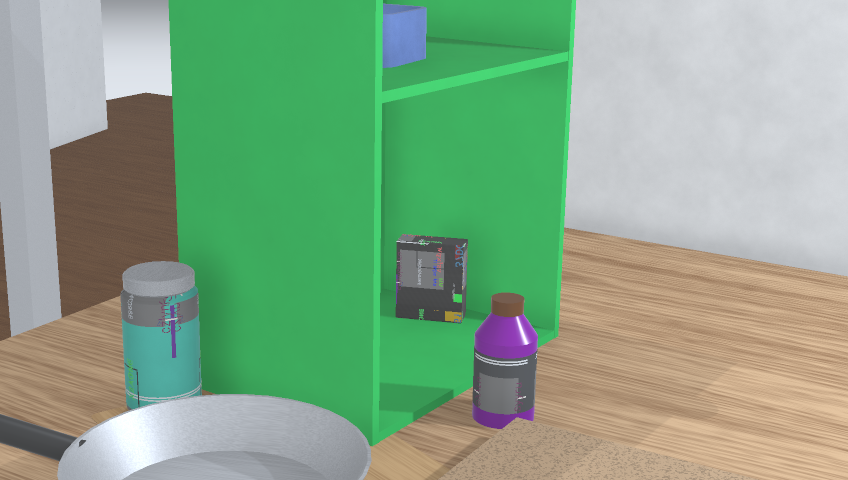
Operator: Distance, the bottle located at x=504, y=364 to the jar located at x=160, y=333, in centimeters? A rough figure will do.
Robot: about 31cm
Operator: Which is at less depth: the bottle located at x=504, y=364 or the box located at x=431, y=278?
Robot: the bottle
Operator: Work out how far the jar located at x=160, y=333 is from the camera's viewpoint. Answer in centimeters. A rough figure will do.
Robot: about 109cm
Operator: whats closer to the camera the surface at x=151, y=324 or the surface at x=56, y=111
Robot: the surface at x=151, y=324
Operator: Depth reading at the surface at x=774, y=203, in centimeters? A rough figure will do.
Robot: about 160cm
